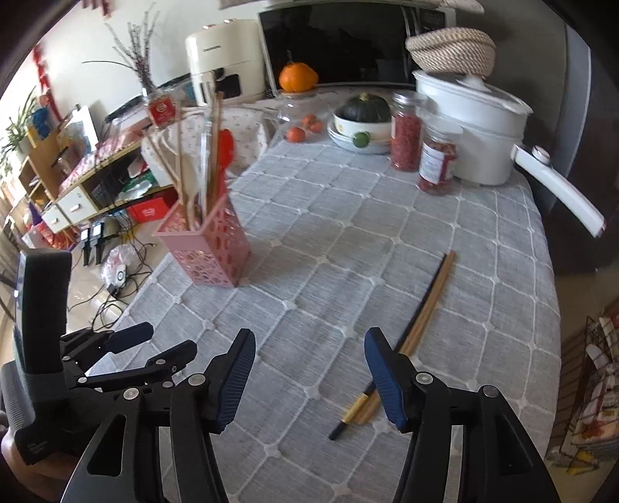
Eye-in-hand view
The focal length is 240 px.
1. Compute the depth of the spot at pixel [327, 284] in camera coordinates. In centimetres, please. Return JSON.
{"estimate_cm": 27.3}
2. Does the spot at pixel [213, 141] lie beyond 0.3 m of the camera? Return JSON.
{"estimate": false}
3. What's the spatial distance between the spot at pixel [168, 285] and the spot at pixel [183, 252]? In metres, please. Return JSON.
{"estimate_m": 0.099}
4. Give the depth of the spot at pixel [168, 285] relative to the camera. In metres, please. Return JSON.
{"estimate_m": 0.305}
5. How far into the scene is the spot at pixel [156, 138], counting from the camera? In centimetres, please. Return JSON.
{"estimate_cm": 56.5}
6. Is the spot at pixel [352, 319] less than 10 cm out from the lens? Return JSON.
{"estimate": false}
